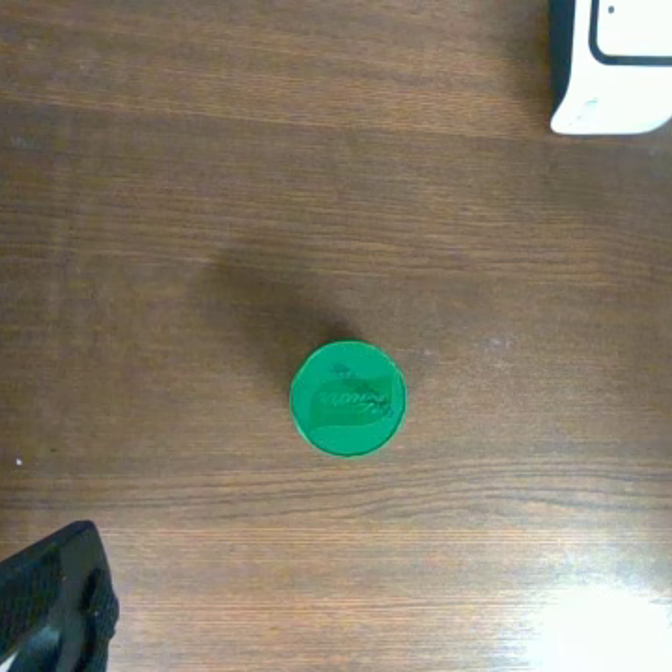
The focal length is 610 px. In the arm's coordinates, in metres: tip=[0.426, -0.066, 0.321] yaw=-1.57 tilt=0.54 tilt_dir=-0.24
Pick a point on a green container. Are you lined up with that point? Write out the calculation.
Green container: pixel (348, 394)
Going straight down, the gripper lands at: (347, 425)
Gap right in the picture ≈ 0.000 m
Gap up in the picture ≈ 0.017 m
Picture right, in the arm's axes = (cos(yaw), sin(yaw)) = (cos(-1.57), sin(-1.57)) = (0.001, -1.000)
Picture up, in the arm's axes = (-sin(yaw), cos(yaw)) = (1.000, 0.001)
Move = gap right × picture right + gap up × picture up = 0.000 × (0.001, -1.000) + 0.017 × (1.000, 0.001) = (0.017, 0.000) m
New position = tip + move = (0.426, -0.066) + (0.017, 0.000) = (0.443, -0.066) m
Distance to move = √(0.017² + 0.000²) = 0.017 m
Lined up (within 0.02 m)? 0.017 < 0.02, so yes
